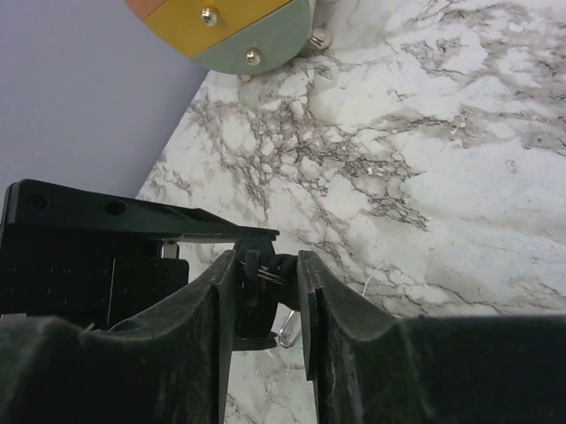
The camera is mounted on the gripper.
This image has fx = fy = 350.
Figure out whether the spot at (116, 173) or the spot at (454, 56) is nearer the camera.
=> spot at (454, 56)
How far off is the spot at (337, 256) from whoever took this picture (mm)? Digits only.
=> 359
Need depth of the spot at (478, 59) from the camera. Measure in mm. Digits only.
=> 325
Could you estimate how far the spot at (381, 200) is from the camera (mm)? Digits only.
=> 346
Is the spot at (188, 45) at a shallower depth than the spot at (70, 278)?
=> No.
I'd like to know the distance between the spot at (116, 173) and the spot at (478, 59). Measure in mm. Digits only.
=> 666
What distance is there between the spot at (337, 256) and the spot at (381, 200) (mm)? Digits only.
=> 73
